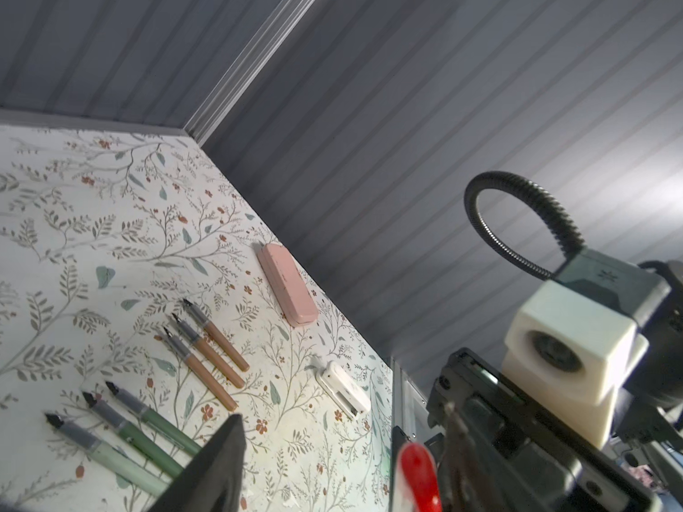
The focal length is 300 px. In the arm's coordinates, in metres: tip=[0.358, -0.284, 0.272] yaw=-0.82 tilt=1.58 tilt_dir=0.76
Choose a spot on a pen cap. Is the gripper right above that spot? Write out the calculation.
Pen cap: pixel (77, 434)
Spot straight below the gripper: below the image
Error right in the image ~ -0.048 m
Error up in the image ~ 0.091 m
Image right, in the arm's axes = (cos(yaw), sin(yaw)) = (cos(-0.82), sin(-0.82)) = (0.682, -0.731)
Image up, in the arm's axes = (-sin(yaw), cos(yaw)) = (0.731, 0.682)
Move = error right * image right + error up * image up = -0.048 * (0.682, -0.731) + 0.091 * (0.731, 0.682) = (0.034, 0.097) m
Goal = tip + move = (0.358, -0.284) + (0.034, 0.097) = (0.392, -0.187) m
Length of the move = sqrt(0.034**2 + 0.097**2) = 0.103 m
Lined up (within 0.02 m)? 0.103 >= 0.02, so no
